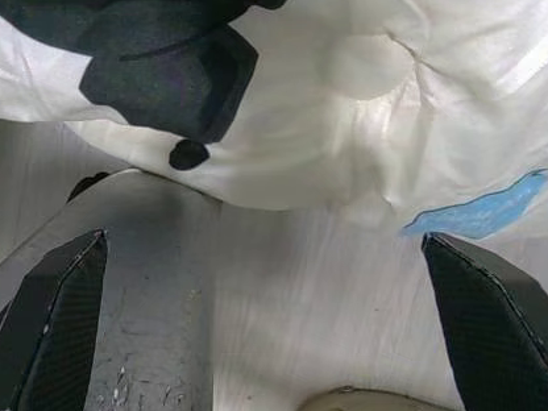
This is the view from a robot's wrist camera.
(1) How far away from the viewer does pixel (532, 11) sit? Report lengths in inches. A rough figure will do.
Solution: 7 in.
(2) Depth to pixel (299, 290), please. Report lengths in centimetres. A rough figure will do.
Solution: 71 cm.
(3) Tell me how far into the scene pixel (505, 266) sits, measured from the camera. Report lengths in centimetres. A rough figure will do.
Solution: 10 cm.
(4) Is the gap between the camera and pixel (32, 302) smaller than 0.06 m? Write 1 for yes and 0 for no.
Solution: 0
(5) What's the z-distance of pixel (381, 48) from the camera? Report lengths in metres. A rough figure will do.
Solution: 0.21 m.
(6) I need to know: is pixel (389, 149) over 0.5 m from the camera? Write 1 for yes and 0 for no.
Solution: 0
